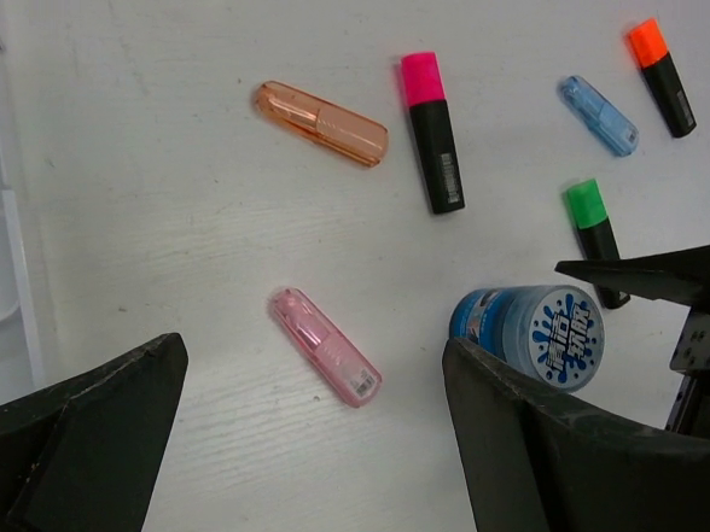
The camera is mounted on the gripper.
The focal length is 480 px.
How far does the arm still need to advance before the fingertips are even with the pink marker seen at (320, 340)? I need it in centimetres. around 7 centimetres
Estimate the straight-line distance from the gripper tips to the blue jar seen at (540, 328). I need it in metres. around 0.17 metres
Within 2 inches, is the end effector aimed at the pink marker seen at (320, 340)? no
